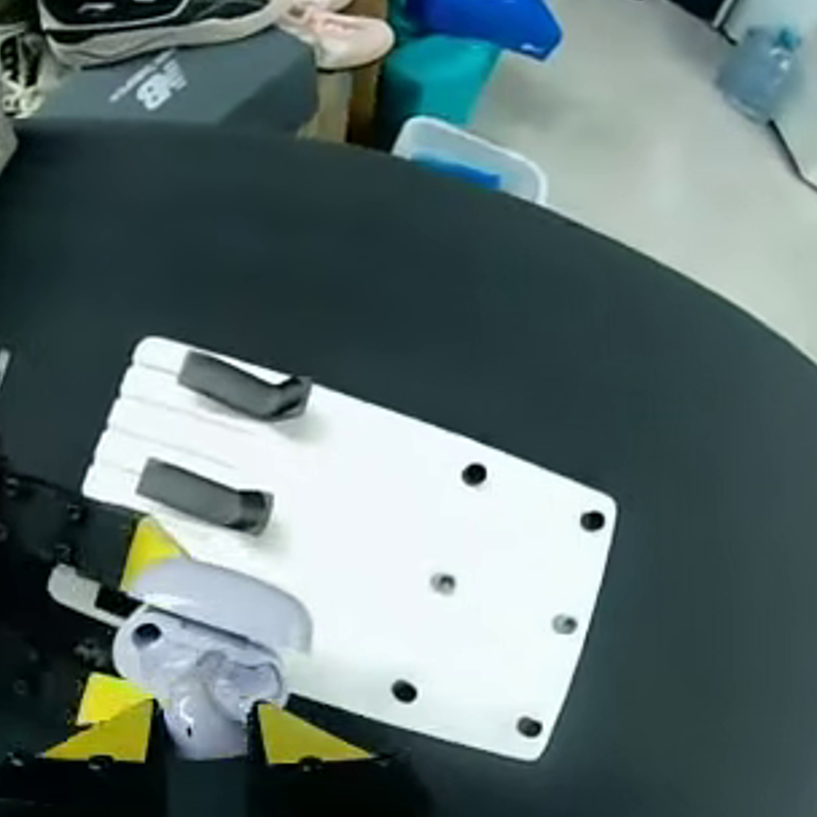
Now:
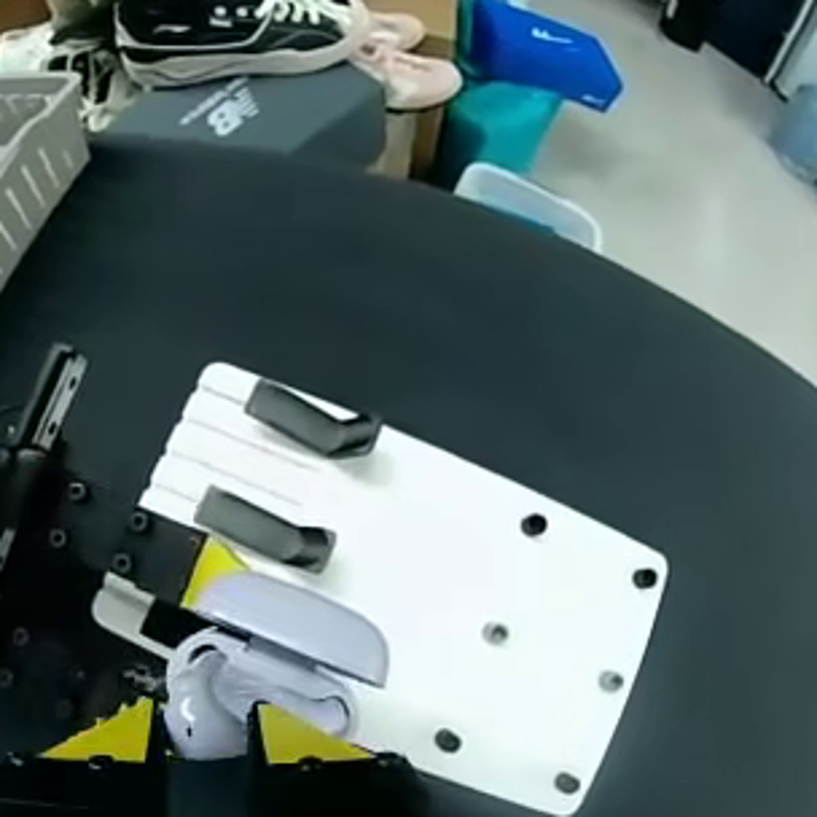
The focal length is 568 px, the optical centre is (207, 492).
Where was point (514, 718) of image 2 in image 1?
[469, 665]
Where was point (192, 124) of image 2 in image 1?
[121, 101]
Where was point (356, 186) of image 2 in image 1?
[285, 152]
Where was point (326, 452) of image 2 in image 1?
[261, 416]
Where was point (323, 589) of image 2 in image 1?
[261, 556]
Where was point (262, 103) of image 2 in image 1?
[190, 74]
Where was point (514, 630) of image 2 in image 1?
[461, 578]
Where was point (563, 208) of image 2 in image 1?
[505, 157]
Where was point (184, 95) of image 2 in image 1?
[112, 72]
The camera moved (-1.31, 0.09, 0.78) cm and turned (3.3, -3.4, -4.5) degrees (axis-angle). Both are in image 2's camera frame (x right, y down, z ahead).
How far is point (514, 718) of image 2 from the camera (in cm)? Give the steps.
Match in image 1: (469, 665)
Lens distortion: too large to triangulate
Estimated depth ≈ 24.9 cm
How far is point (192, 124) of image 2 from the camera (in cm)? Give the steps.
Match in image 1: (121, 101)
Lens distortion: too large to triangulate
Estimated depth ≈ 53.4 cm
